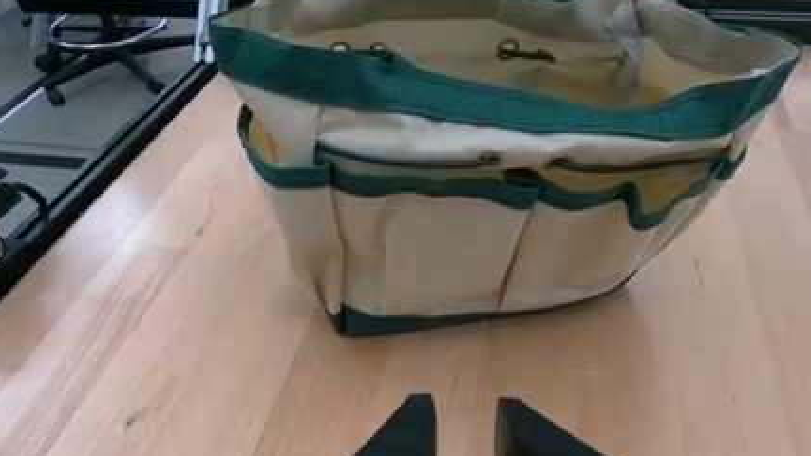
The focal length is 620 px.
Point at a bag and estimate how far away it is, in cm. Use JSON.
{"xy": [494, 133], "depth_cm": 23.3}
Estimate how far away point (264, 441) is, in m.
0.277
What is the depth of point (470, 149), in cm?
23.2
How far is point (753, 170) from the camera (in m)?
0.415
